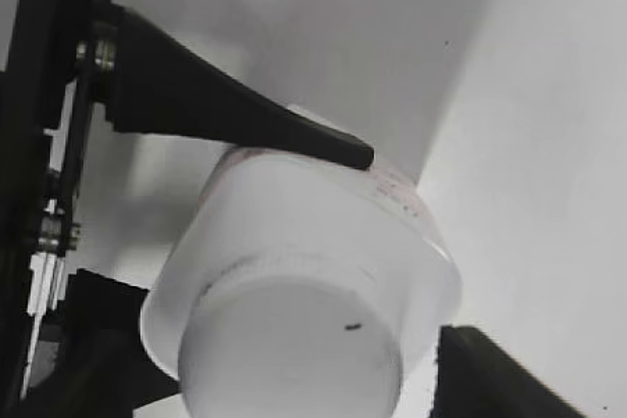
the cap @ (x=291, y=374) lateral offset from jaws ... 1 mm right.
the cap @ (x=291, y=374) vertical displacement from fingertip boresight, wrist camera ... 7 mm up.
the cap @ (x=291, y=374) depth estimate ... 111 mm.
